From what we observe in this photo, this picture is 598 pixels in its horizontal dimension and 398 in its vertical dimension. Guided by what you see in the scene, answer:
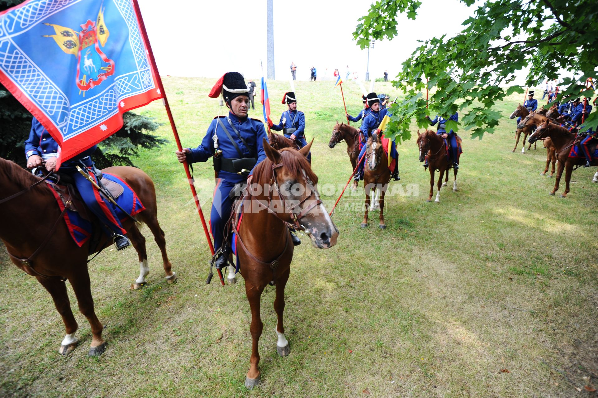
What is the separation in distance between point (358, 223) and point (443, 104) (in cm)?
454

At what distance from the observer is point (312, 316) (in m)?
4.55

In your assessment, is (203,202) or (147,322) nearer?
(147,322)

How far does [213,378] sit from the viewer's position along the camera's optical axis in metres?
3.58

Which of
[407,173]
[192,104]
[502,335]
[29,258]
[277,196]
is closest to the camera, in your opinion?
[277,196]

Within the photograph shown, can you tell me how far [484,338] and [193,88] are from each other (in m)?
27.4

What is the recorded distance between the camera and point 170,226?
25.1 feet

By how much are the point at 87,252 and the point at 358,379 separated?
4264 millimetres

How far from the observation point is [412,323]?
436 centimetres

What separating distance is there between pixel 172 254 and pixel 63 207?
3045mm

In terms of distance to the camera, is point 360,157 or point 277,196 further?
point 360,157

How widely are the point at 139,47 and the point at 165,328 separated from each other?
4.09 metres

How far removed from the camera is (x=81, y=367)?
147 inches

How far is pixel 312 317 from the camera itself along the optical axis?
14.8 feet

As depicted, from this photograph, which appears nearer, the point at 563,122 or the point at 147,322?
the point at 147,322

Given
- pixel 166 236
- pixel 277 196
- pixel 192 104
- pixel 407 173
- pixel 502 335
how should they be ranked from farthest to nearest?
pixel 192 104 → pixel 407 173 → pixel 166 236 → pixel 502 335 → pixel 277 196

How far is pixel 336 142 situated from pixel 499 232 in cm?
573

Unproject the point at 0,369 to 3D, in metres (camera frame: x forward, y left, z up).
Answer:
(3.65, 4.10, -2.34)

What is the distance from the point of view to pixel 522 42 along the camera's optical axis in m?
3.39

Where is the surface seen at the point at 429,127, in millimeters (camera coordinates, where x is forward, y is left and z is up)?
(17922, -8823, 4858)

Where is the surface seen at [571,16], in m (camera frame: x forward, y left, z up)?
(3.49, -3.59, 2.39)

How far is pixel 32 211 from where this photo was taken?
3.27m

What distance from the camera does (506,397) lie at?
10.7 feet
